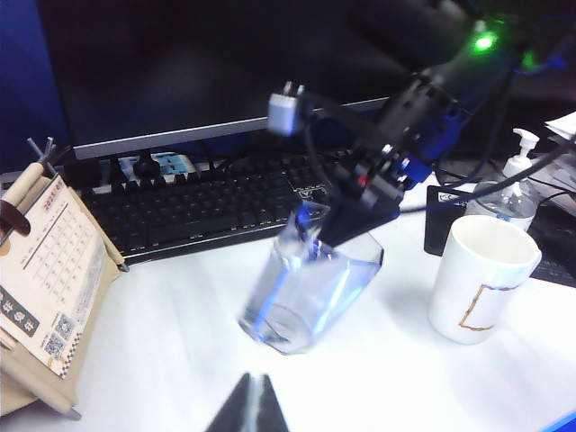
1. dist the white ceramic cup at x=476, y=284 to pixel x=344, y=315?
about 147 mm
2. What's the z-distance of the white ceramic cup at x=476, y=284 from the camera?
about 398 mm
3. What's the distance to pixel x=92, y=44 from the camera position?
about 400 mm
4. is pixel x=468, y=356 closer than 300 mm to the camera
no
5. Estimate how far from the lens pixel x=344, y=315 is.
about 470 mm
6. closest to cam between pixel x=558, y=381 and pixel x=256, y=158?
pixel x=558, y=381
